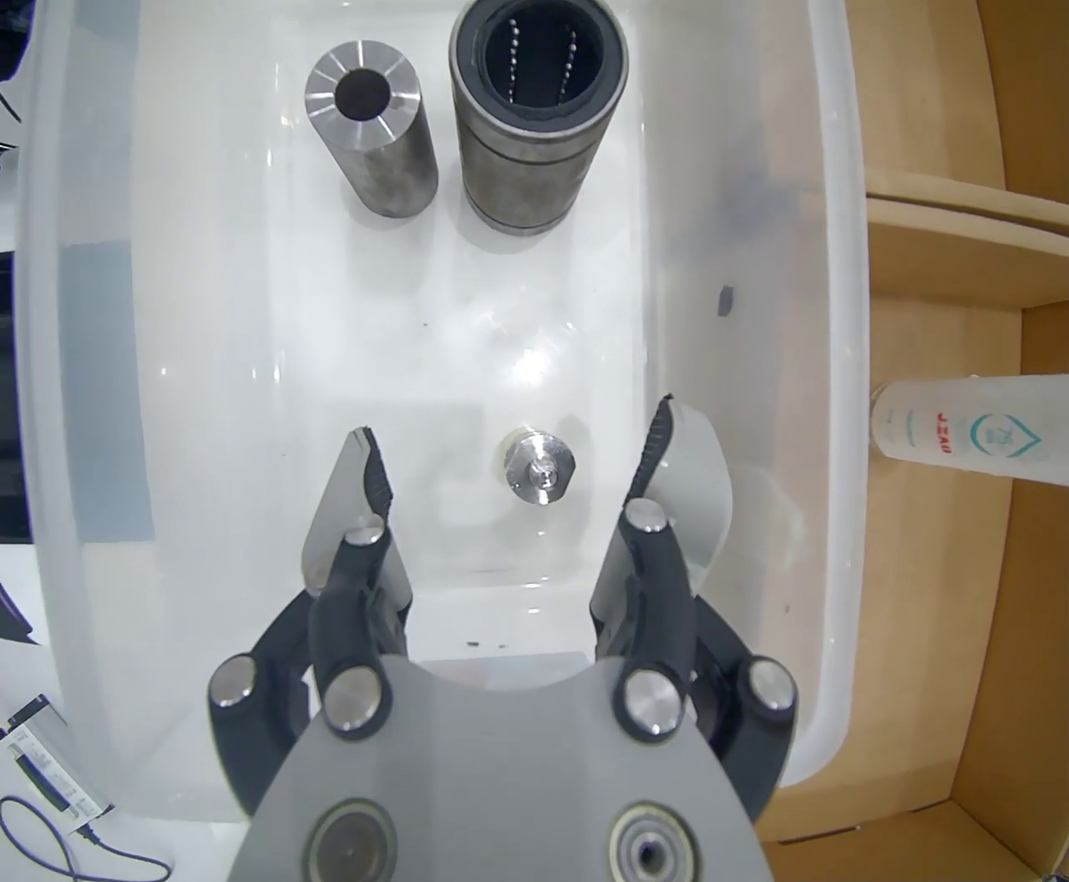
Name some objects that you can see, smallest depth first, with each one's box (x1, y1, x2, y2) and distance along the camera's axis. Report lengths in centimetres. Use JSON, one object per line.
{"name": "steel hollow cylinder", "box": [305, 40, 438, 218], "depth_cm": 13.0}
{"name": "steel hollow cylinder", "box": [449, 0, 629, 235], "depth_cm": 13.2}
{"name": "clear plastic bin", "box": [17, 0, 869, 819], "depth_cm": 17.1}

